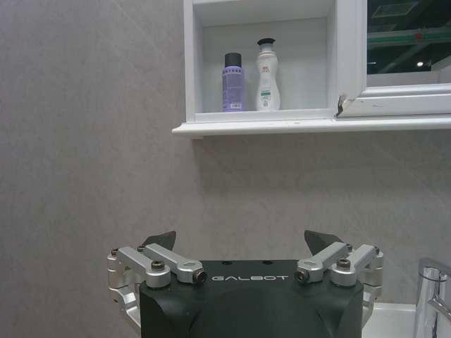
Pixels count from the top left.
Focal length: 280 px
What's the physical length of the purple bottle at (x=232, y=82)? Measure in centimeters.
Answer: about 12.3 cm
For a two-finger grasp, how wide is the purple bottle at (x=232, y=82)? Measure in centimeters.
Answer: about 4.5 cm
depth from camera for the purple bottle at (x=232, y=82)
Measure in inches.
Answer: about 21.7 in
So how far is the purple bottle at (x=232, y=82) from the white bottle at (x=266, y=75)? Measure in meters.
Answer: about 0.066 m
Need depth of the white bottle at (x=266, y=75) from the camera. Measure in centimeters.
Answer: about 54.0 cm
